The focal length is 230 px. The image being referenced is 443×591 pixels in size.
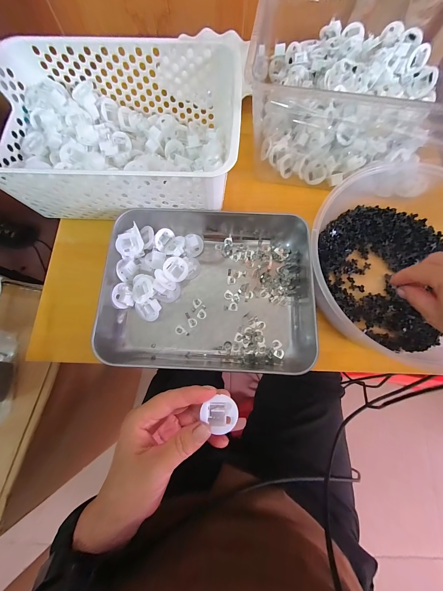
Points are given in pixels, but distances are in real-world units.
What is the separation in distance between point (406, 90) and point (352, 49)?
10.5 centimetres

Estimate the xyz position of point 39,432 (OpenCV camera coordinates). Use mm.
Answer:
(-267, 200, 345)

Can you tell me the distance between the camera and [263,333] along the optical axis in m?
0.310

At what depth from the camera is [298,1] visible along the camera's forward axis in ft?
1.171

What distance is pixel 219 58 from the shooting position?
0.981 feet

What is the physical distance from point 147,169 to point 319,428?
47.3cm

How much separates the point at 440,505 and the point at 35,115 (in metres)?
1.241

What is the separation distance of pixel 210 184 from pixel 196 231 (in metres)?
0.095

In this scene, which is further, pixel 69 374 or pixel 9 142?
pixel 69 374

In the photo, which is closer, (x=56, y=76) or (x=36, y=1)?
(x=56, y=76)

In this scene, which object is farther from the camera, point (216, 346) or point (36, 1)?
point (36, 1)

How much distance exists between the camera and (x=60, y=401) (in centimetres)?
37.7

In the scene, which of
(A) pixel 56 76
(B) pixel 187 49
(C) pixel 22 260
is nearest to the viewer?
(B) pixel 187 49

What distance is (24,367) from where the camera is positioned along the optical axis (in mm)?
354

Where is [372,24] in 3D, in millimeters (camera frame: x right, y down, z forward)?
(312, -558, 485)

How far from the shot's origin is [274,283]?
0.322 m

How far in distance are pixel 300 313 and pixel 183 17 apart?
74.1cm

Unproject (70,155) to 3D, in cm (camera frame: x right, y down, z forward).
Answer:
(-19.6, -18.3, 30.6)

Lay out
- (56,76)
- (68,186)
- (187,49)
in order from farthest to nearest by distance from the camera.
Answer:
(56,76)
(187,49)
(68,186)

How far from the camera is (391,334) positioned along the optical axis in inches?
11.84

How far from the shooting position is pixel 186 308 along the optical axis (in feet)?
1.036

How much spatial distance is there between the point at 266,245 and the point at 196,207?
0.372ft

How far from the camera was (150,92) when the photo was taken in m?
0.344
